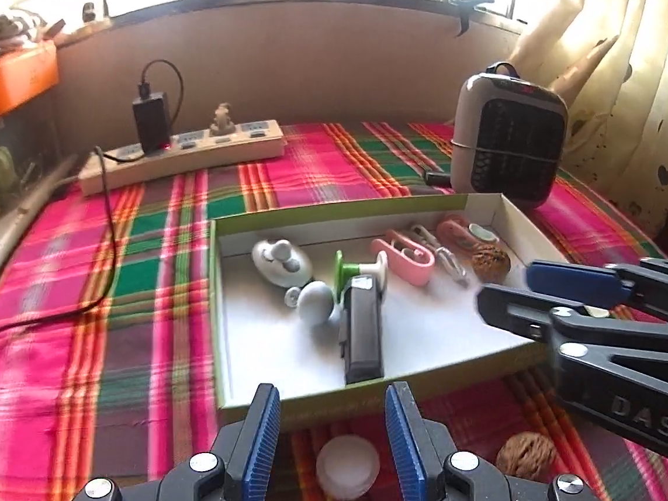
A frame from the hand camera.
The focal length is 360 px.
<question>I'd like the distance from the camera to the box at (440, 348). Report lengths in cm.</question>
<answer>20.8 cm.</answer>
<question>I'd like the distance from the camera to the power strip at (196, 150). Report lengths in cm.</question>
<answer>35.9 cm.</answer>
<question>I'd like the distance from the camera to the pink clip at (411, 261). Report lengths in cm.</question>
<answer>23.5 cm.</answer>
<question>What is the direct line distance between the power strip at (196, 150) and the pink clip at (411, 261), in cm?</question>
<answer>27.8 cm.</answer>
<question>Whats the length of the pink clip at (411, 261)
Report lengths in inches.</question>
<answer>1.8 in.</answer>
